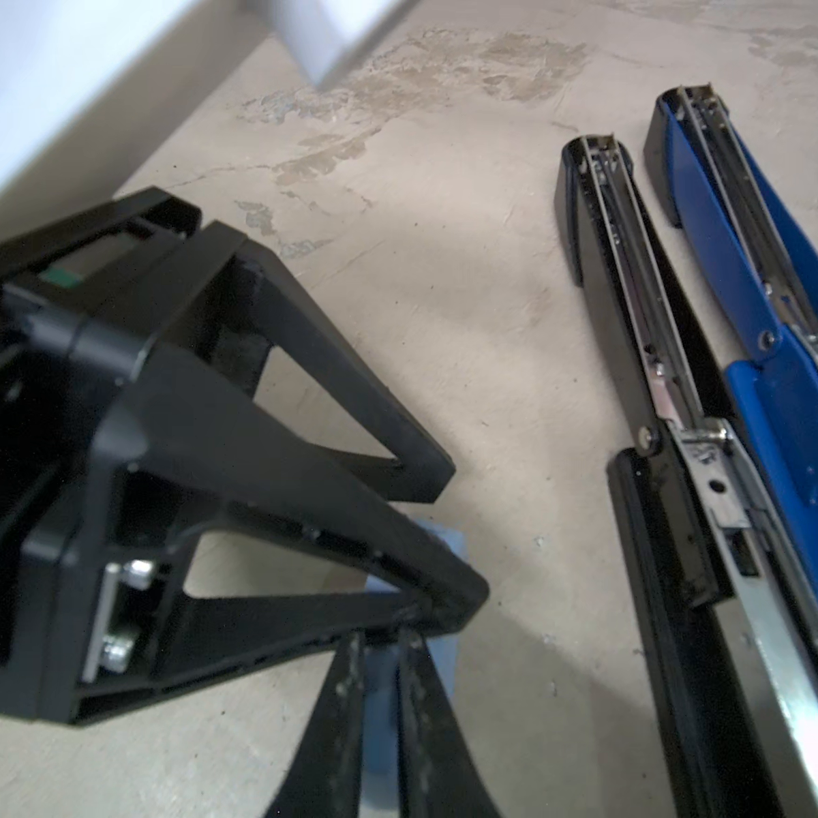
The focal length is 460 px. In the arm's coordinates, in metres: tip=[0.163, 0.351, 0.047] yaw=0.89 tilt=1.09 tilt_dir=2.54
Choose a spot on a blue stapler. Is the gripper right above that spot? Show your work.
Blue stapler: at (783, 396)
Where the gripper would land: (400, 688)
Offset right in the picture ~ 0.118 m
Offset up in the picture ~ 0.066 m
Picture right, in the arm's axes = (cos(yaw), sin(yaw)) = (cos(0.89), sin(0.89)) = (0.629, 0.777)
Picture up, in the arm's axes = (-sin(yaw), cos(yaw)) = (-0.777, 0.629)
Move = offset right * picture right + offset up * picture up = 0.118 * (0.629, 0.777) + 0.066 * (-0.777, 0.629) = (0.023, 0.133) m
Goal = tip + move = (0.163, 0.351) + (0.023, 0.133) = (0.186, 0.484) m
Length of the move = sqrt(0.023**2 + 0.133**2) = 0.135 m
Lined up (within 0.02 m)? 0.135 >= 0.02, so no
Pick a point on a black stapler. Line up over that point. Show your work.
Black stapler: at (649, 396)
Where the gripper would land: (400, 688)
Offset right in the picture ~ 0.078 m
Offset up in the picture ~ 0.066 m
Picture right, in the arm's axes = (cos(yaw), sin(yaw)) = (cos(0.89), sin(0.89)) = (0.629, 0.777)
Picture up, in the arm's axes = (-sin(yaw), cos(yaw)) = (-0.777, 0.629)
Move = offset right * picture right + offset up * picture up = 0.078 * (0.629, 0.777) + 0.066 * (-0.777, 0.629) = (-0.002, 0.102) m
Goal = tip + move = (0.163, 0.351) + (-0.002, 0.102) = (0.161, 0.453) m
Length of the move = sqrt((-0.002)**2 + 0.102**2) = 0.102 m
Lined up already (within 0.02 m)? 0.102 >= 0.02, so no
